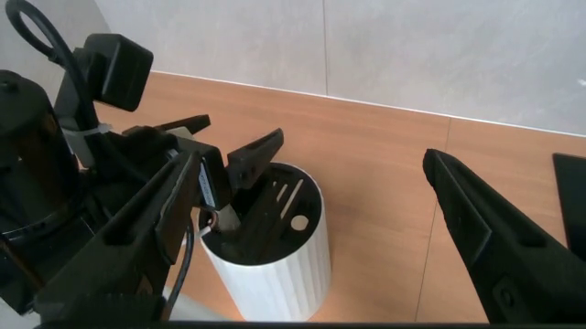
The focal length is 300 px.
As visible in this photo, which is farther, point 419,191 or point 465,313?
point 419,191

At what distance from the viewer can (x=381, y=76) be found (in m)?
0.701

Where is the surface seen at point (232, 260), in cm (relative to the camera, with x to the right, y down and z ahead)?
(-6.5, 10.4, 32.1)

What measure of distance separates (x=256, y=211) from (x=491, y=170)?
19.85 inches

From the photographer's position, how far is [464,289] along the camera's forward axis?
451 millimetres

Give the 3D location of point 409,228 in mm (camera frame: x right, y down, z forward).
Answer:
(213, 117, 539)

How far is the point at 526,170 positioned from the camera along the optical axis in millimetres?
588

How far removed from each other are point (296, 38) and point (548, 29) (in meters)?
0.494

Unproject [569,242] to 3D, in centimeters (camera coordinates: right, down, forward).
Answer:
(44.5, 12.8, 47.4)

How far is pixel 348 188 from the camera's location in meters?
0.623

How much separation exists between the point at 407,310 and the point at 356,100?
51.4cm

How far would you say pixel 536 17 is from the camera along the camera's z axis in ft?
1.645

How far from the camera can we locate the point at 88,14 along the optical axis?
3.080 feet

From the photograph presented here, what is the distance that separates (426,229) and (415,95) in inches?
12.92

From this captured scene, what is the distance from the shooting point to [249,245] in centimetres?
33.0

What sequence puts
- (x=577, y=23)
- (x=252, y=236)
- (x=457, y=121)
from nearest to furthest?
1. (x=252, y=236)
2. (x=577, y=23)
3. (x=457, y=121)

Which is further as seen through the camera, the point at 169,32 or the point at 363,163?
the point at 169,32

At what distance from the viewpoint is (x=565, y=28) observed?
49.5cm

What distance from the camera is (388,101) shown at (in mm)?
743

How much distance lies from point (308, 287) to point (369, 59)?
1.739 feet

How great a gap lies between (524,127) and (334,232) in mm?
486

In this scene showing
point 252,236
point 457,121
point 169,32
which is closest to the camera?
point 252,236

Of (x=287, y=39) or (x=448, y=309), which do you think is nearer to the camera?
(x=448, y=309)
